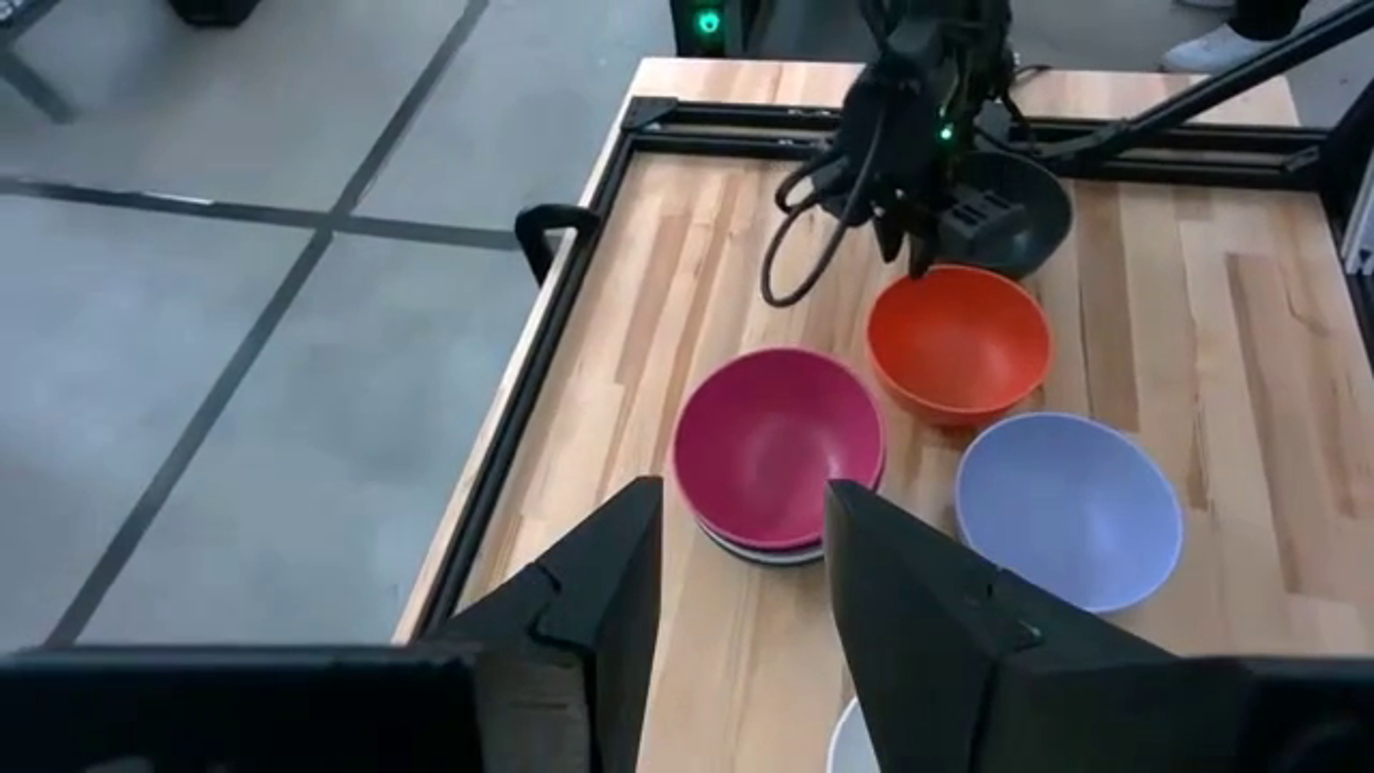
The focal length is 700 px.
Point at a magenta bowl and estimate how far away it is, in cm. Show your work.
Pixel: (780, 421)
Endpoints: (702, 520), (849, 372)
Apparent size = √((849 - 702)² + (520 - 372)²) = 209 px
Physical size ≈ 15.3 cm
Distance = focal length · physical size / apparent size = 700 · 15.3 / 209 = 51.2 cm
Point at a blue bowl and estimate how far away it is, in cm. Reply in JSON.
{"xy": [1065, 503], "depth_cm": 54.1}
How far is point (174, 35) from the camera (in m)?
3.027
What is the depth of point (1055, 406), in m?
0.616
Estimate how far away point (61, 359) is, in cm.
205.7
